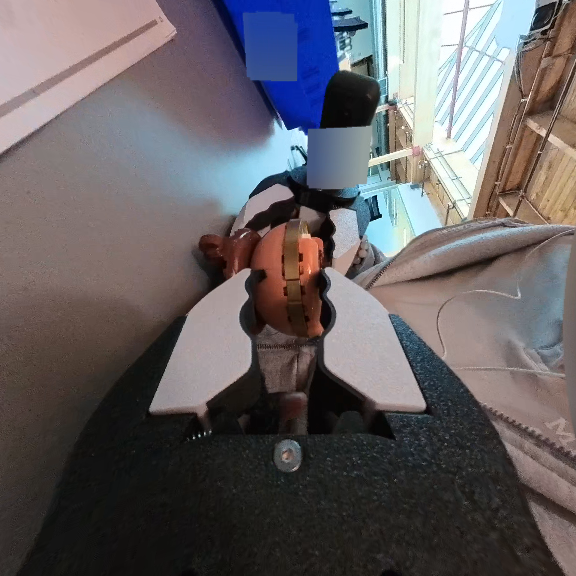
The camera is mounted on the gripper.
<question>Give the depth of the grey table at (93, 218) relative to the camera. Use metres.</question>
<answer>approximately 0.104 metres</answer>
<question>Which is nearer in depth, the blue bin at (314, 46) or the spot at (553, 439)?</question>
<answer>the spot at (553, 439)</answer>
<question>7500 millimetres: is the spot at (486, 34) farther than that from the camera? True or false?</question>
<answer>false</answer>
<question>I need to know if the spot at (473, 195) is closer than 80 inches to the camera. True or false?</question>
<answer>false</answer>
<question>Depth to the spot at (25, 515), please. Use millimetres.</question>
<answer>approximately 72 millimetres</answer>
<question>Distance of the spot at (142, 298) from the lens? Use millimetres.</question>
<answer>approximately 121 millimetres</answer>
